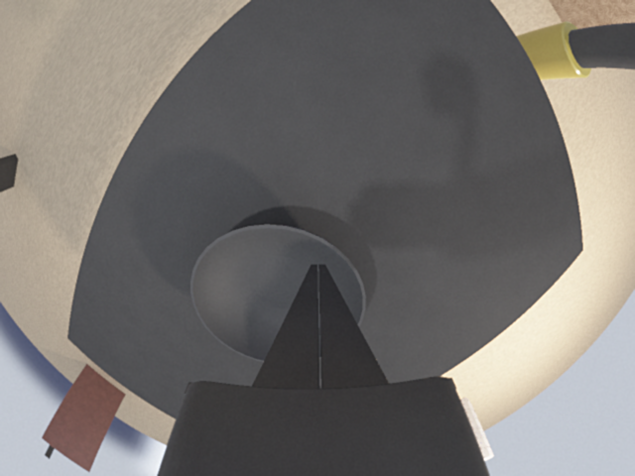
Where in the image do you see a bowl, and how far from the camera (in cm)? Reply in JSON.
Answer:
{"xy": [264, 284], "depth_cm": 28.5}

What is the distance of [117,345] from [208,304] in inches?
12.99

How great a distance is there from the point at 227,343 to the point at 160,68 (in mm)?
1105

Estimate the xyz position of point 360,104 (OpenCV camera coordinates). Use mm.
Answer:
(41, -127, 211)

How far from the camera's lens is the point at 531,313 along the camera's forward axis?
1.334 m

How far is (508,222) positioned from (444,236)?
0.347 feet

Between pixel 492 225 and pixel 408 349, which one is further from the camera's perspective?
pixel 408 349

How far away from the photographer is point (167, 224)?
25.6 centimetres

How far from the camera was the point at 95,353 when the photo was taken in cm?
37.9

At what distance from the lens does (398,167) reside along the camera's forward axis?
236 mm

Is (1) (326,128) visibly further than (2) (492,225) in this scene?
No

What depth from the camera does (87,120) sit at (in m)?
0.769

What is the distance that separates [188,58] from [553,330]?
327.8cm

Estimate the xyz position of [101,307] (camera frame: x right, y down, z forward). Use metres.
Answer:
(-0.388, 0.126, 0.315)

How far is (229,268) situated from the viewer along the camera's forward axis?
0.873 feet

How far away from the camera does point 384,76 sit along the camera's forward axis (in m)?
0.199

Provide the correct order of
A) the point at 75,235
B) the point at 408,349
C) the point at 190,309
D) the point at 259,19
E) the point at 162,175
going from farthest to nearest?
the point at 75,235
the point at 408,349
the point at 190,309
the point at 162,175
the point at 259,19

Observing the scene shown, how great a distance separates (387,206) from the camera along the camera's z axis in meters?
0.253
